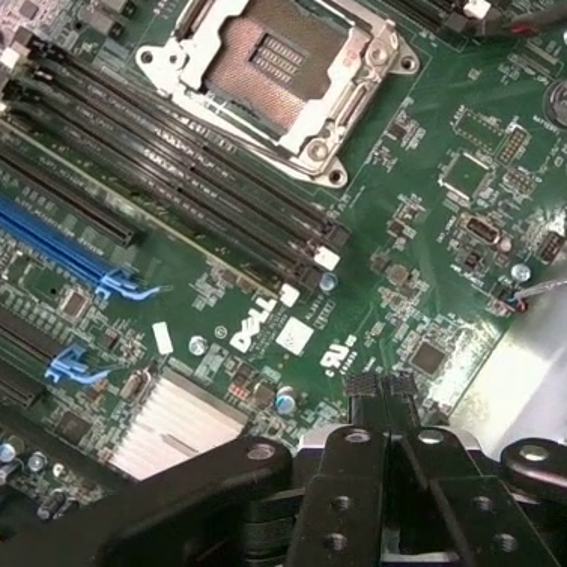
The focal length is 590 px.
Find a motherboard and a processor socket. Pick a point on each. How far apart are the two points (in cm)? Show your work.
Motherboard: pixel (205, 164), depth ~ 25.0 cm
Processor socket: pixel (275, 59), depth ~ 24.8 cm
Gap across the image ~ 5.3 cm
Depth gap = 25.0 - 24.8 = 0.2 cm
Straight-line distance = sqrt(gap across the image**2 + depth gap**2) = sqrt(5.3**2 + 0.2**2) = 5.3 cm
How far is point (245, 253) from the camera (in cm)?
24.4
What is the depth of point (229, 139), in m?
0.25
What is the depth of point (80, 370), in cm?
24.3
